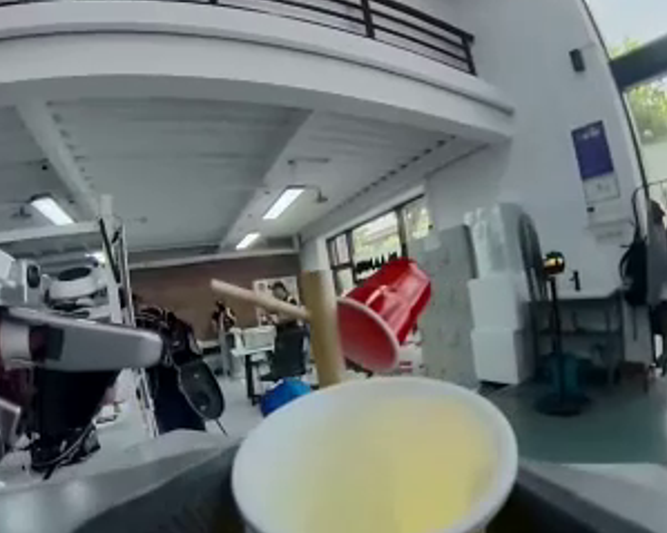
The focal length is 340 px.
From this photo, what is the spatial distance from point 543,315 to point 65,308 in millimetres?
3325

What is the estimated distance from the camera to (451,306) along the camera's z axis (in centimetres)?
328.2

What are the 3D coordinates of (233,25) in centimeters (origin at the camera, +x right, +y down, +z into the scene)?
(-61.9, -143.4, 177.6)

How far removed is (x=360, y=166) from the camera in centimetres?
411.2

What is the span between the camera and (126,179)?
11.055 ft

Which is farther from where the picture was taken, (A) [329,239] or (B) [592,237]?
(A) [329,239]

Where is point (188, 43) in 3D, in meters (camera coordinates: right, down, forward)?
(-0.864, -1.304, 1.741)

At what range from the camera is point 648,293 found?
174.7cm

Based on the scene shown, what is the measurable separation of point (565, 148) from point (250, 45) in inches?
102.03

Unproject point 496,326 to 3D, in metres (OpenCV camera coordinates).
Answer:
(1.457, 0.534, 2.770)

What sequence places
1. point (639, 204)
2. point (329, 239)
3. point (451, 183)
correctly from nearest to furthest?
point (639, 204)
point (451, 183)
point (329, 239)

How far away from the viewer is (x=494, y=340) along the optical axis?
108.38 inches

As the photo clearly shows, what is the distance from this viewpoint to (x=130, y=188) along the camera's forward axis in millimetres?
3624

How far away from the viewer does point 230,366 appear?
5.494m

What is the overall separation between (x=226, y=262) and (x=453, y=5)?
5074mm

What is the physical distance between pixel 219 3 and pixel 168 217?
330.6 cm

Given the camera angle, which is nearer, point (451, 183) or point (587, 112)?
point (587, 112)

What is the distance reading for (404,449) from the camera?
68mm

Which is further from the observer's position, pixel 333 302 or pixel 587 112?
pixel 587 112

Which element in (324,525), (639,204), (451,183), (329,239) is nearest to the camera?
(324,525)

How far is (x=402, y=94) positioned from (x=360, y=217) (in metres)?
2.733

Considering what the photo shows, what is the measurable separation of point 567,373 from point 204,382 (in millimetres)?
2640

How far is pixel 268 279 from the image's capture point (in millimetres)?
5766
